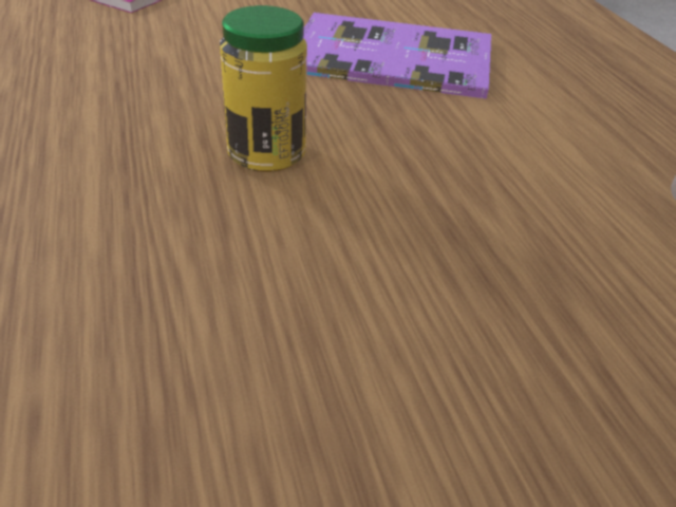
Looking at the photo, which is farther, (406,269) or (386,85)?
(386,85)

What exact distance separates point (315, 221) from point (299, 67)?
127 mm

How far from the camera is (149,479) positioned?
1.166 feet

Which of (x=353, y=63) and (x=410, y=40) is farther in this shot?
(x=410, y=40)

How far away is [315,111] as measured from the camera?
0.68 meters

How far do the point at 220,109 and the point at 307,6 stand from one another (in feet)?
1.02

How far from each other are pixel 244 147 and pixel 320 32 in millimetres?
306

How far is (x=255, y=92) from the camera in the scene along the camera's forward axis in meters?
0.53

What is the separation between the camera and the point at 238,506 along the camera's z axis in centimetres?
34.6

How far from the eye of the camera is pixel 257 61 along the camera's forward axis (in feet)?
1.69

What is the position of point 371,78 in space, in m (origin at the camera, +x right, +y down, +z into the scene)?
(0.037, -0.195, 0.729)

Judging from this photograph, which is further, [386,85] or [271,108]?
[386,85]

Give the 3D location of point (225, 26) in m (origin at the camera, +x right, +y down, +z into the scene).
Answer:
(-0.089, -0.179, 0.516)

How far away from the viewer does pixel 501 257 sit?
0.51 metres

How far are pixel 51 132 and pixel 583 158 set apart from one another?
510mm

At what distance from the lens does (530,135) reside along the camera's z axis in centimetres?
66.0

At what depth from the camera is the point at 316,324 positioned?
0.45 meters
